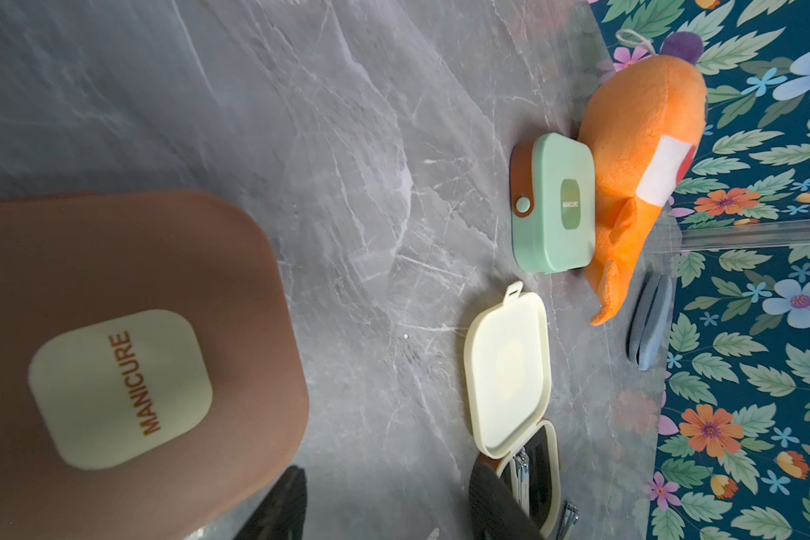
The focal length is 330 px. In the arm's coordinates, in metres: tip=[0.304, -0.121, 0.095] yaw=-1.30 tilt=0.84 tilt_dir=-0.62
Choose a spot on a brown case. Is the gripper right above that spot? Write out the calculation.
Brown case: pixel (108, 354)
Where the gripper would land: (309, 425)
Offset right in the image: about -0.064 m
Offset up in the image: about 0.034 m
Image right, in the arm's axes = (cos(yaw), sin(yaw)) = (cos(-1.30), sin(-1.30)) = (0.267, -0.964)
Image up, in the arm's axes = (-sin(yaw), cos(yaw)) = (0.964, 0.267)
Move = offset right * image right + offset up * image up = -0.064 * (0.267, -0.964) + 0.034 * (0.964, 0.267) = (0.016, 0.071) m
New position = tip + move = (0.304, -0.121) + (0.016, 0.071) = (0.320, -0.050) m
Distance to move = sqrt(0.016^2 + 0.071^2) = 0.073 m
Lined up (within 0.02 m)? 0.073 >= 0.02, so no
